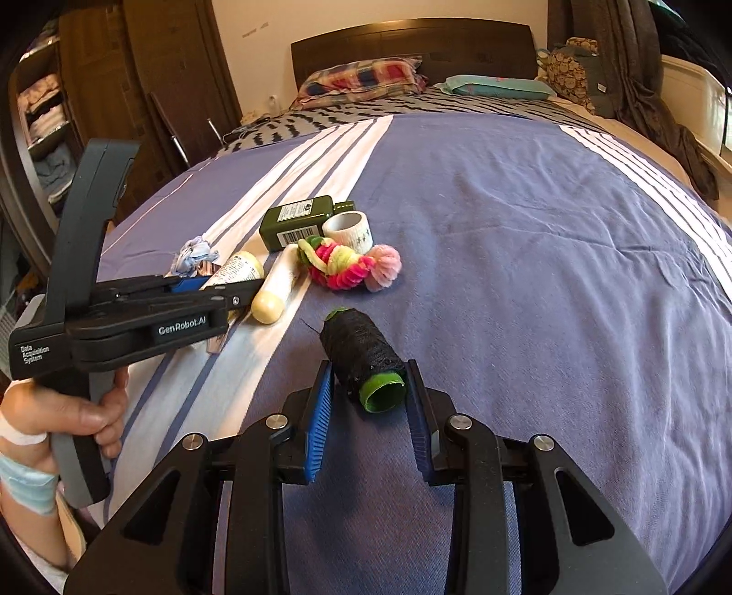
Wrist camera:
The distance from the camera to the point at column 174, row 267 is 24.2 cm.
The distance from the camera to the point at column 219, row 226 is 32.6 cm.
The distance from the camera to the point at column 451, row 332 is 14.0 cm.
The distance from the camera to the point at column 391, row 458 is 10.2 cm.
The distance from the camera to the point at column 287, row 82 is 139.3 cm.
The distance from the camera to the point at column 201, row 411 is 13.2 cm.
